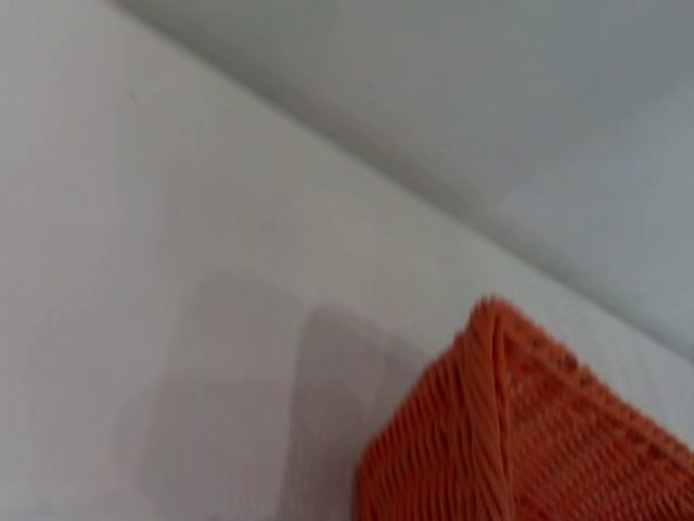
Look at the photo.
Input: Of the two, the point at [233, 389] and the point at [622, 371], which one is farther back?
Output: point at [622, 371]
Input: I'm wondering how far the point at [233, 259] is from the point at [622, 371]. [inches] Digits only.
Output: 15.6
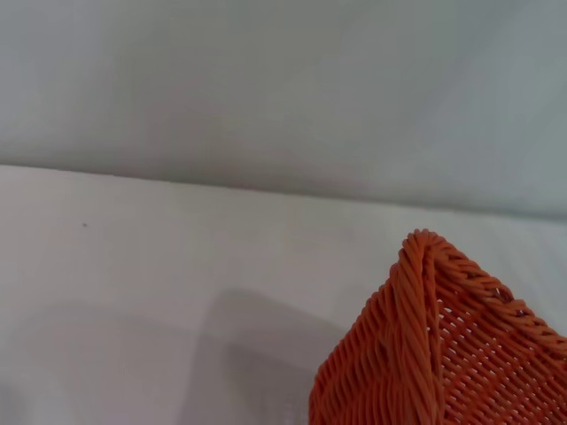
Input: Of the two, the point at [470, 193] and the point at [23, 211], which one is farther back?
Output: point at [470, 193]
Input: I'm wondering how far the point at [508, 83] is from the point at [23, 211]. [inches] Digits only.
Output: 13.9
